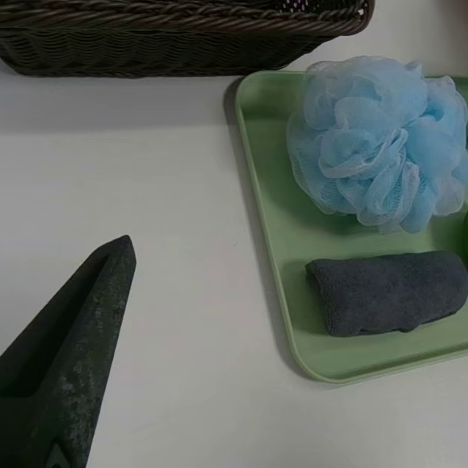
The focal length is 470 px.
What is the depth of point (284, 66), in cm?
41.4
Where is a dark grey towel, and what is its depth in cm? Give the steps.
Pixel: (392, 292)
Opposite edges: (386, 255), (391, 330)
Span in the image = √((391 − 386)² + (330 − 255)²) = 75 px
Actual span ≈ 5.6 cm
Distance from the camera = focal length × actual span ÷ span in the image = 470 × 5.6 ÷ 75 = 35.1 cm
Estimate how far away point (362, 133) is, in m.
0.30
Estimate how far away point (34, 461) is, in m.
0.07
